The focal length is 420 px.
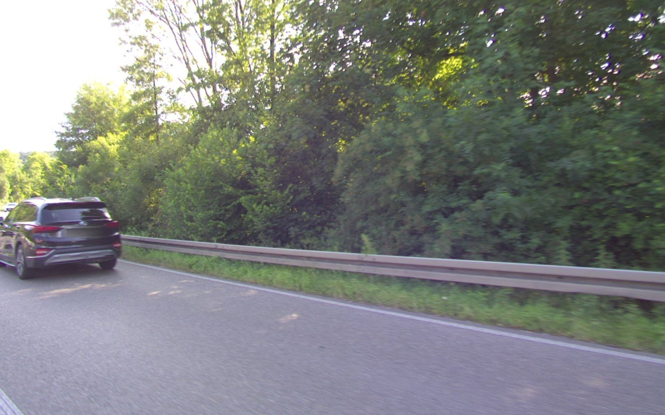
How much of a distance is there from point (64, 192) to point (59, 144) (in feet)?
33.6

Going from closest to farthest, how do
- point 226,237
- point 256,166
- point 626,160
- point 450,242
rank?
point 626,160, point 450,242, point 226,237, point 256,166

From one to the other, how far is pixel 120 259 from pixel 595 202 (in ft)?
26.9

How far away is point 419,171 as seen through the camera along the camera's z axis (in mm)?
7696

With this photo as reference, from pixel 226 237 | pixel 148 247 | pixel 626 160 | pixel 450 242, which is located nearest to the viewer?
pixel 626 160

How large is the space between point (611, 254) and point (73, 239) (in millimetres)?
9081

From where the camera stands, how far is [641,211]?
664 centimetres

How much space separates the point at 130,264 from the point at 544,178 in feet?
25.8

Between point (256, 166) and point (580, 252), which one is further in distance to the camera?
point (256, 166)

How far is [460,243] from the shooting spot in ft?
23.0

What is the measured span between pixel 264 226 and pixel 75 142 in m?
34.9

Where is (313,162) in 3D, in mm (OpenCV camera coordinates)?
(-586, -1318, 12370)

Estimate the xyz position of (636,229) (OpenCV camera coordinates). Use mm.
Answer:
(4562, 322, 6625)

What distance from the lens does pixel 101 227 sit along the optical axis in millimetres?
7273

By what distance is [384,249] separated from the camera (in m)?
8.87

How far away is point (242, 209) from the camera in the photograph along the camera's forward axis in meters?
11.8

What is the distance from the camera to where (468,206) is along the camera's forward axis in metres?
7.34

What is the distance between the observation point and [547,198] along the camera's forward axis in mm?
6967

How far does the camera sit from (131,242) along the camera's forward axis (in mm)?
7675

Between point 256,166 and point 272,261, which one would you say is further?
point 256,166

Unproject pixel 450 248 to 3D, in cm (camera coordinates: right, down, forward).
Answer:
(187, 64, 677)

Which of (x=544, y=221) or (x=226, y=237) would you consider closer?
(x=544, y=221)

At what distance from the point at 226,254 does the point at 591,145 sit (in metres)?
7.13
